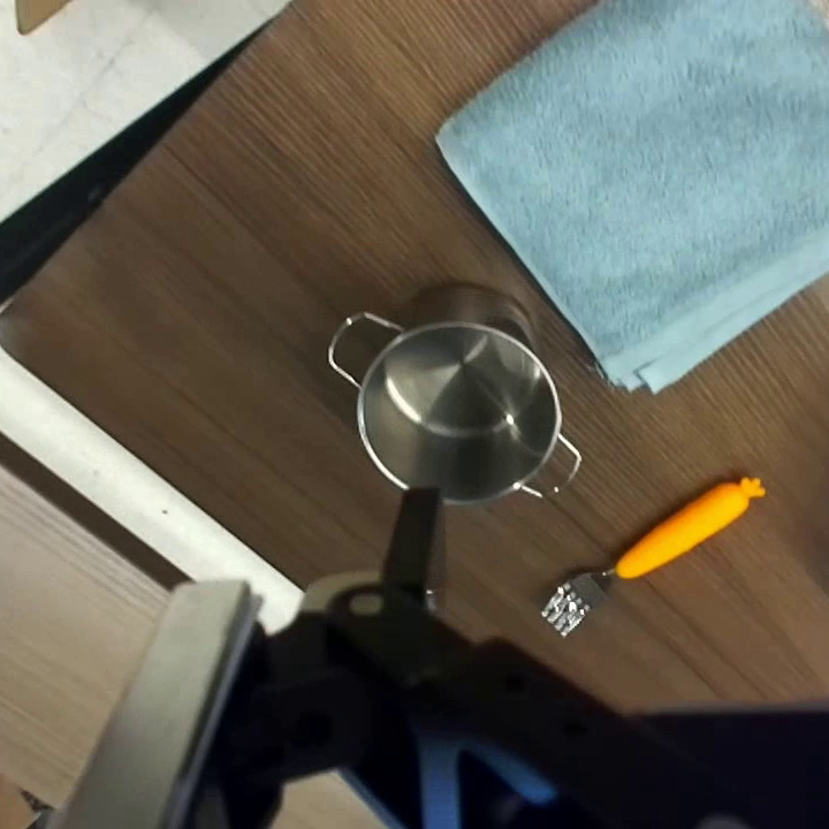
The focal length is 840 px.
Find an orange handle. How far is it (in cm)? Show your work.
Location: (721, 504)
Endpoints: (617, 574), (758, 480)
Apparent size = √((758 − 617)² + (574 − 480)²) = 169 px
Actual size ≈ 9.8 cm
Distance from the camera = focal length × actual size ÷ apparent size = 840 × 9.8 ÷ 169 = 48.7 cm
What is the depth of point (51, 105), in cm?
104.9
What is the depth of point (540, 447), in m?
0.41
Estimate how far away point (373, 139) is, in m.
0.40
